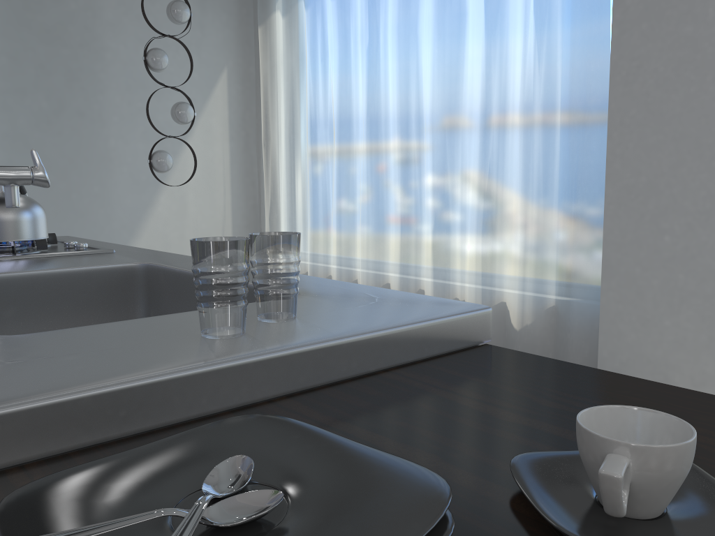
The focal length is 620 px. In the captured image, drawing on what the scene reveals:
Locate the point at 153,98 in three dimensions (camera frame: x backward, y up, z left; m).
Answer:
(-4.87, 1.34, 1.61)

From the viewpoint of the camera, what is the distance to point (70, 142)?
14.8 feet

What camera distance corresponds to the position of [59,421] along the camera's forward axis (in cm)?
55

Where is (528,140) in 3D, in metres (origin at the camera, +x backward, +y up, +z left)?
(-3.28, 0.68, -0.91)

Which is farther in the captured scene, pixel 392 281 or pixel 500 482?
pixel 392 281

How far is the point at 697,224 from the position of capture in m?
2.63

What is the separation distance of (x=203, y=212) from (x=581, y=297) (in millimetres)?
3276

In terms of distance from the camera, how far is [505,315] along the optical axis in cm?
358

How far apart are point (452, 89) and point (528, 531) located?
3521 mm

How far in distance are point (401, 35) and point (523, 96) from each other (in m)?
1.06

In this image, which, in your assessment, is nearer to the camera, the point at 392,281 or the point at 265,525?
the point at 265,525

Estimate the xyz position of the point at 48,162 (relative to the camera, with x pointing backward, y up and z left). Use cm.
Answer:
(-442, 75, 221)

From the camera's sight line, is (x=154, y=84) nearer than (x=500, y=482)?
No

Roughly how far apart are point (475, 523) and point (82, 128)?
478 centimetres

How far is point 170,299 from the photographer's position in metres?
1.51

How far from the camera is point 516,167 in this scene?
3.36 m

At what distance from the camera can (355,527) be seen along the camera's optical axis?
347 mm

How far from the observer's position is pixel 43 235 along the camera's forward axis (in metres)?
1.79

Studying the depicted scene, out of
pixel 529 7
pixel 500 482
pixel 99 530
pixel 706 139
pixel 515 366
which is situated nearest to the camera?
pixel 99 530

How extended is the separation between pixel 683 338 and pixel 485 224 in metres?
1.22

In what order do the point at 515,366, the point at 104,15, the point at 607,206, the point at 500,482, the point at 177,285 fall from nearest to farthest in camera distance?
the point at 500,482 → the point at 515,366 → the point at 177,285 → the point at 607,206 → the point at 104,15

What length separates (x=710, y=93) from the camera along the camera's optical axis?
2.55 meters

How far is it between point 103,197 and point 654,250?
12.5 ft
